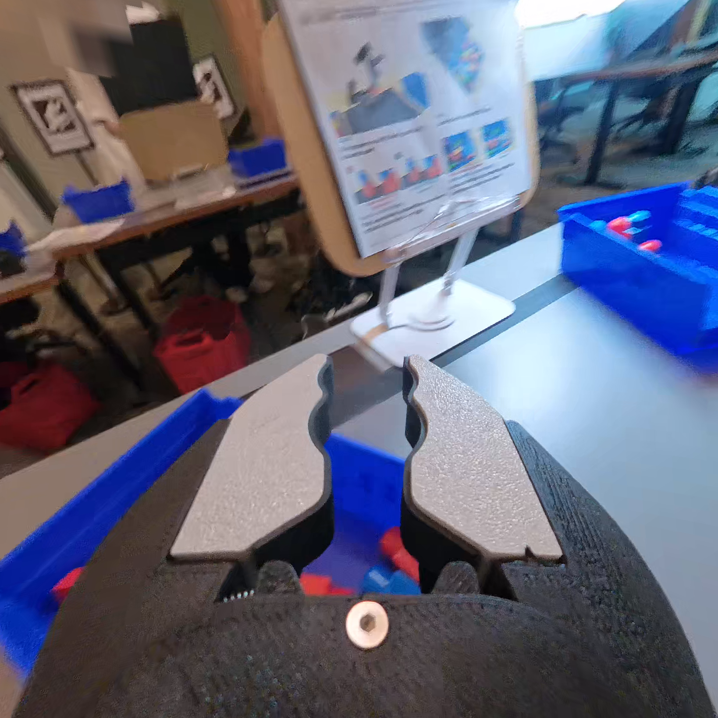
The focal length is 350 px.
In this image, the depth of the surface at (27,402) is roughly 4.8 feet.
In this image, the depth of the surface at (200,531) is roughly 0.2 feet.
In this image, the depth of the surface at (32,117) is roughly 6.4 feet.
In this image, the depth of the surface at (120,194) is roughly 4.7 feet.
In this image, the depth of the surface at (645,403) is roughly 1.3 feet.
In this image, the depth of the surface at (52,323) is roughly 8.3 feet.
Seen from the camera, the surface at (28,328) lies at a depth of 8.1 feet.
